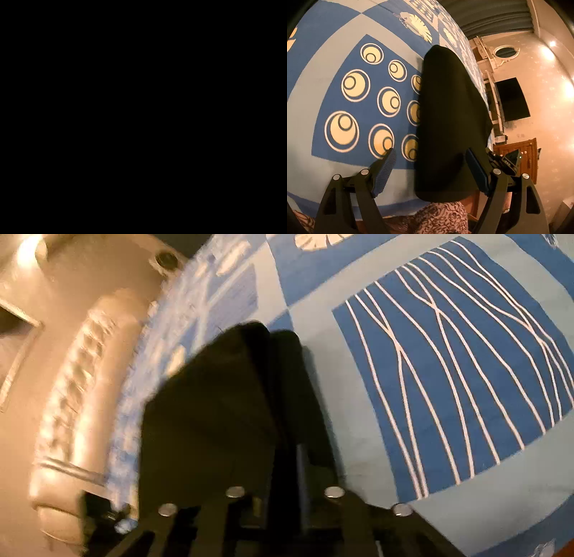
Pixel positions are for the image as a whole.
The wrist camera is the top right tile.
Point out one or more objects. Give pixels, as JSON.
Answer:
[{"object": "blue patterned bed sheet", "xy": [331, 100]}]

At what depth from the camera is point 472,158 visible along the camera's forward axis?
3.87 inches

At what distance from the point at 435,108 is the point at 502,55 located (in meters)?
3.15

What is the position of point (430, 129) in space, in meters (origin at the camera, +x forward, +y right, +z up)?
(0.137, 0.000, -0.010)

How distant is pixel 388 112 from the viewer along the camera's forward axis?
0.396ft

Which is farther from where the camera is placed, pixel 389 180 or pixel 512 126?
pixel 512 126

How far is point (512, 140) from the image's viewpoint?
4.768 feet

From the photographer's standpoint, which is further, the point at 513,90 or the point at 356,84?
the point at 513,90

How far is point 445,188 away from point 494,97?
6.417ft

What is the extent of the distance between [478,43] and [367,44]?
299.3 cm

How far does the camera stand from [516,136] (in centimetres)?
142.8

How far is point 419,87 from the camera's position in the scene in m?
0.18

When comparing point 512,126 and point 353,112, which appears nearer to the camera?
point 353,112

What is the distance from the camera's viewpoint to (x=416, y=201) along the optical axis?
0.12 metres

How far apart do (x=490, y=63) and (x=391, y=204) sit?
262.2 cm

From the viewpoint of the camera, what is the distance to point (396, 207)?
0.320 feet

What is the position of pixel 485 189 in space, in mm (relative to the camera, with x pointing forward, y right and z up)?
(65, 43, -53)

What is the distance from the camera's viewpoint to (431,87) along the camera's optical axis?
15.6cm
